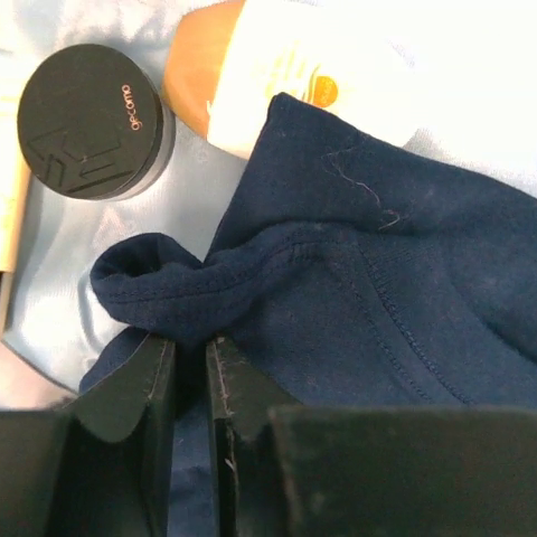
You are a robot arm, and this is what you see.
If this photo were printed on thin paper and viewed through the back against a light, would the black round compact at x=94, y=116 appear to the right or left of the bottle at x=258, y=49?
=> right
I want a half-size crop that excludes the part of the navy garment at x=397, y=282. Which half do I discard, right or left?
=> right
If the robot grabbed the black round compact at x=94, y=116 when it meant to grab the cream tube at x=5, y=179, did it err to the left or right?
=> right
